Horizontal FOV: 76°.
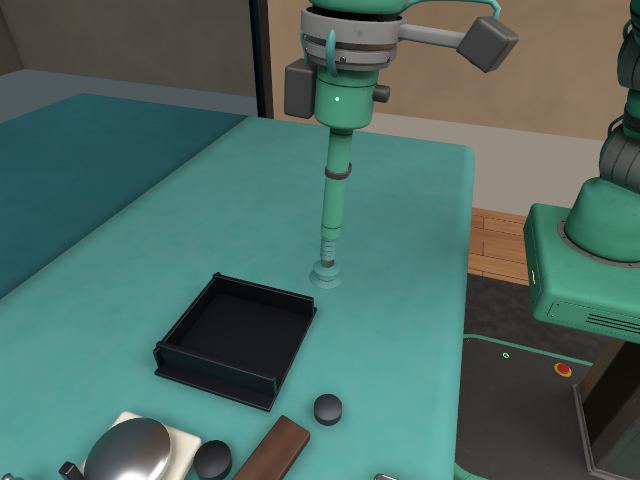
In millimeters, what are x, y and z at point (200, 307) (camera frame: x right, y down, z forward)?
(-214, 121, 734)

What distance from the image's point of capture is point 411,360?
68.2cm

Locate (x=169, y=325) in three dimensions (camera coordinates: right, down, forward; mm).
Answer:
(-270, 153, 736)

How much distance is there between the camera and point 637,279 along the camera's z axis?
2.329ft

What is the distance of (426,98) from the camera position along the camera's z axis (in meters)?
3.65

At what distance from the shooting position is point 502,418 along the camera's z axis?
1130 millimetres

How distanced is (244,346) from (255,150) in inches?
31.60

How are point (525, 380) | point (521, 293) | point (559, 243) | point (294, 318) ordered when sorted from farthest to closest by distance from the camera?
point (521, 293) > point (525, 380) > point (559, 243) > point (294, 318)

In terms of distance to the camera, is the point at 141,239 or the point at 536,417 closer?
the point at 141,239

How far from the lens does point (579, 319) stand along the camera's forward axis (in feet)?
2.29

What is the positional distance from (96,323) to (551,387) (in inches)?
47.91

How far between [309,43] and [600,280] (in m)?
0.69

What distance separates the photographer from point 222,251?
2.983 ft

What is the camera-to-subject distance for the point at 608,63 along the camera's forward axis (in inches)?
121.54

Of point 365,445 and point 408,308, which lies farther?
point 408,308

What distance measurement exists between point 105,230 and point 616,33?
3639 millimetres

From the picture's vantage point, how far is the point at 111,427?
56.1 centimetres

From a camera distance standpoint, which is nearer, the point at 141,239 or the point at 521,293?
the point at 141,239

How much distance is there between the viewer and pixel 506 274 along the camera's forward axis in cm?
202.9

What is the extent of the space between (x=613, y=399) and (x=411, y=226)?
639 millimetres

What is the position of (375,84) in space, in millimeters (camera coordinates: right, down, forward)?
(39, -110, 289)

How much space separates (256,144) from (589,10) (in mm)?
2978

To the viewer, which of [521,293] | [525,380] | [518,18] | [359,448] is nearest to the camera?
[359,448]
